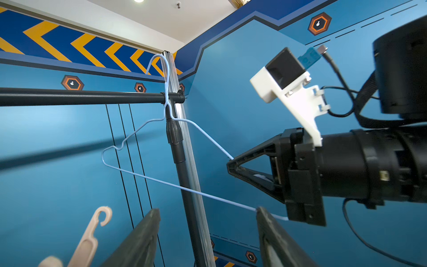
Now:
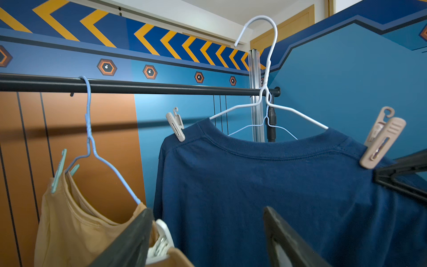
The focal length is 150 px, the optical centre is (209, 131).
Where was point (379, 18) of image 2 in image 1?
[275, 13]
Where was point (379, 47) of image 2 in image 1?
[278, 43]
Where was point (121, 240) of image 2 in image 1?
on the gripper
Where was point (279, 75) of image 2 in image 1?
[196, 80]
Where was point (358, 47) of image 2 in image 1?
[261, 44]
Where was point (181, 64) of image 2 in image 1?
[23, 62]
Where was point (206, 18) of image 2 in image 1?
[129, 27]
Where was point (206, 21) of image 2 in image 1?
[130, 30]
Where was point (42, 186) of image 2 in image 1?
out of view
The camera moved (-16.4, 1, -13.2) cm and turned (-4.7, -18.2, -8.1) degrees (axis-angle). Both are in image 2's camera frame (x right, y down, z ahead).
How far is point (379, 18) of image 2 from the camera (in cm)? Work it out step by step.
Same point in image 1: (275, 13)
Lens distortion: small, but non-square pixels can throw off triangulation
Depth ≈ 45.0 cm
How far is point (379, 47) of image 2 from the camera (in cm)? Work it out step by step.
Same point in image 1: (278, 43)
Lens distortion: small, but non-square pixels can throw off triangulation
Depth ≈ 45.6 cm
